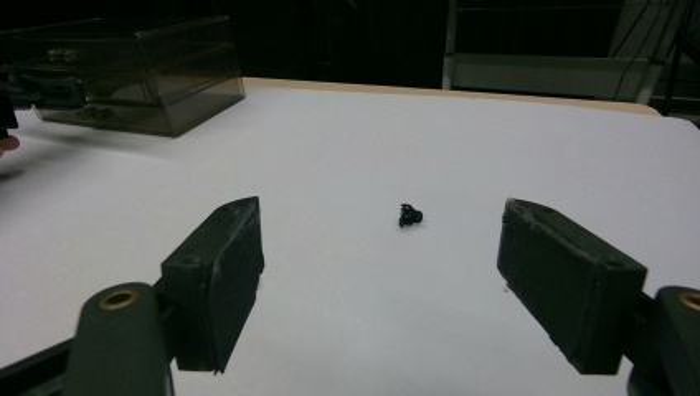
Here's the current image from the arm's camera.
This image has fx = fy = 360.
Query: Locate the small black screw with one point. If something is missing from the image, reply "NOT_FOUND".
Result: [408, 216]
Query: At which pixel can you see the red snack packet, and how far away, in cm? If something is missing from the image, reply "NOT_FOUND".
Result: NOT_FOUND
